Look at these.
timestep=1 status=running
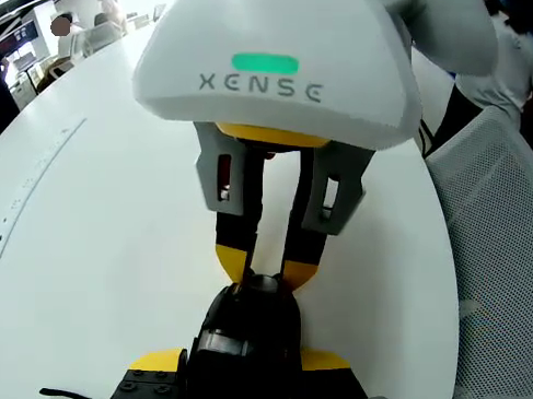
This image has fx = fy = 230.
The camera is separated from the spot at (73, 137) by 31.4cm.
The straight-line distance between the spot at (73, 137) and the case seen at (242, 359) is 46.3cm.
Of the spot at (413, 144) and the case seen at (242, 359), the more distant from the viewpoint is the spot at (413, 144).
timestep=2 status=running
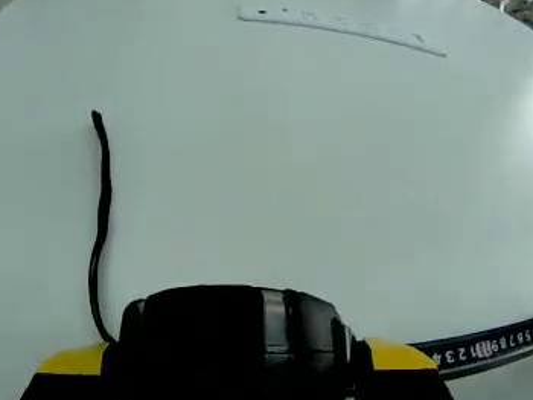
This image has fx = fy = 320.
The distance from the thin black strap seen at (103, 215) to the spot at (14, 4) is 57.8cm.
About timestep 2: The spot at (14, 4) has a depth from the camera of 39.2cm.
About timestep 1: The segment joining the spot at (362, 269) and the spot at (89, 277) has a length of 25.7cm.
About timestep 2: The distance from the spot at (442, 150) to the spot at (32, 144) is 35.3cm.
